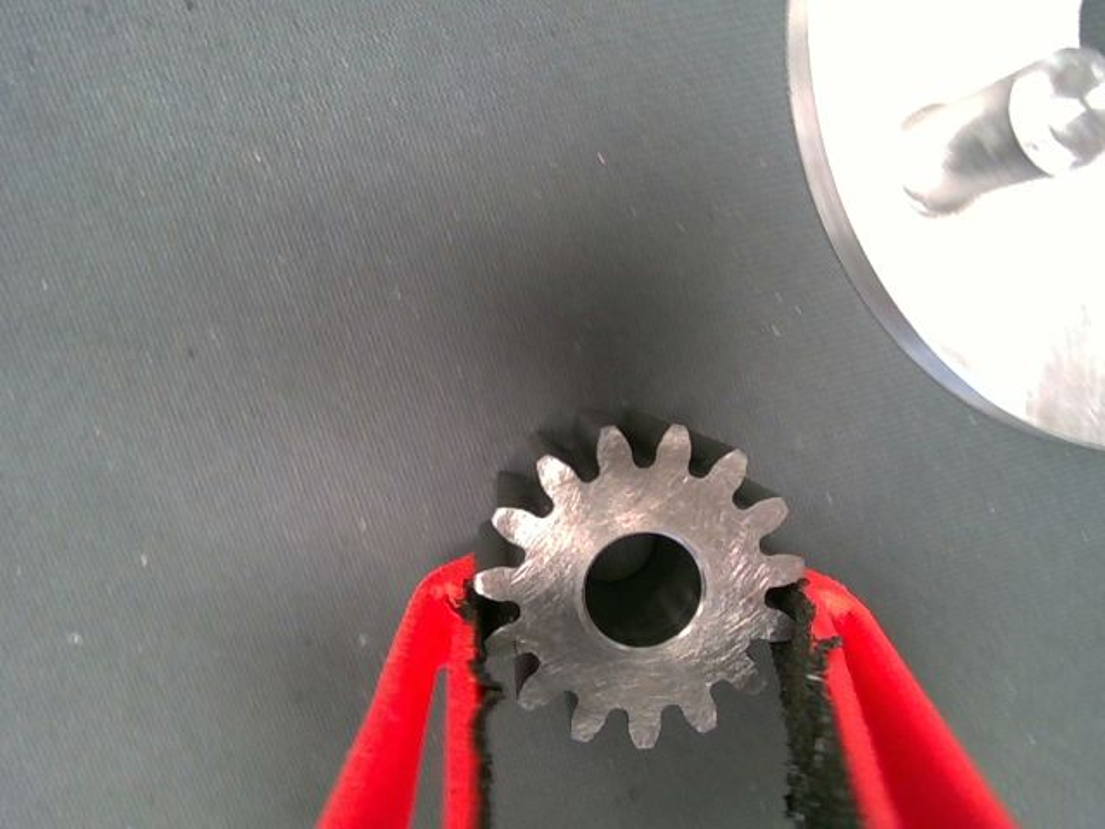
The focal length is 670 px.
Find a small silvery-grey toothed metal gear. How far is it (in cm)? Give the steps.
Pixel: (665, 501)
Opposite edges: (596, 730), (684, 427)
Size in the image = √((684 − 596)² + (730 − 427)²) = 316 px
Physical size ≈ 4.1 cm
Depth = focal length × physical size ÷ size in the image = 670 × 4.1 ÷ 316 = 8.7 cm
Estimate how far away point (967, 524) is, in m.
0.119
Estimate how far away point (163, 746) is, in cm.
10.1
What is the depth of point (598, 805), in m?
0.113
